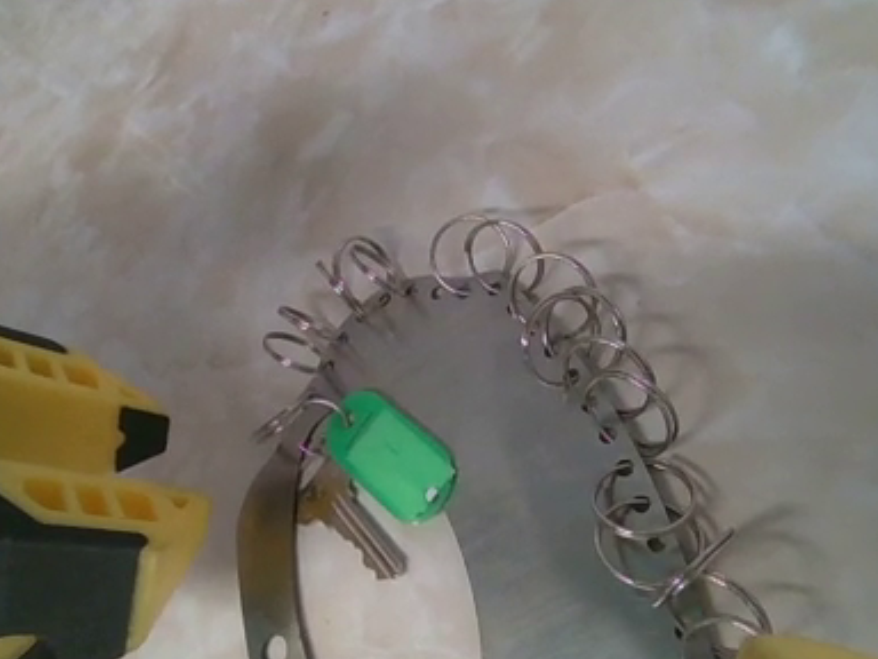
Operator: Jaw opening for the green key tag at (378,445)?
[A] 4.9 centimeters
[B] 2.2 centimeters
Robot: [B]
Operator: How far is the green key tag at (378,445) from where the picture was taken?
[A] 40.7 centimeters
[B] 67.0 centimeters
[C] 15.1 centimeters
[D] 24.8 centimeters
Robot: [D]
